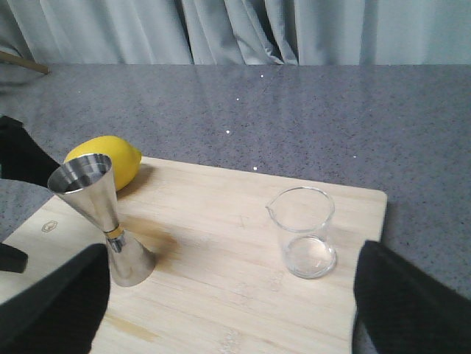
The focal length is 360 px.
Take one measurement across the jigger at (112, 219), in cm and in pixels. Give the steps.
Physical size: about 12.3 cm
Endpoints: (70, 160), (150, 274)
Size in pixels = sqrt((150 - 70)^2 + (274 - 160)^2) = 139 px
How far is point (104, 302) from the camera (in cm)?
10.7
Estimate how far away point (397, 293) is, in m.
0.09
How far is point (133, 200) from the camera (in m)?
0.42
